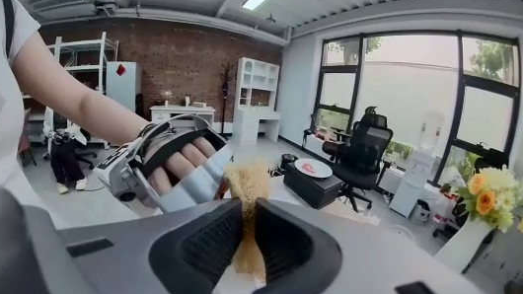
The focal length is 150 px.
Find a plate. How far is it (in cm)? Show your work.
Position in the image: (312, 168)
Opposite edges: (295, 162), (332, 174)
Size in the image = √((332 − 295)² + (174 − 162)²) = 39 px
Physical size ≈ 15.4 cm
Distance = focal length × physical size / size in the image = 150 × 15.4 / 39 = 59.2 cm
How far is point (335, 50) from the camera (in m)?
2.704
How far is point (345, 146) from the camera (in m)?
1.828
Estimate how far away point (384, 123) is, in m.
1.434
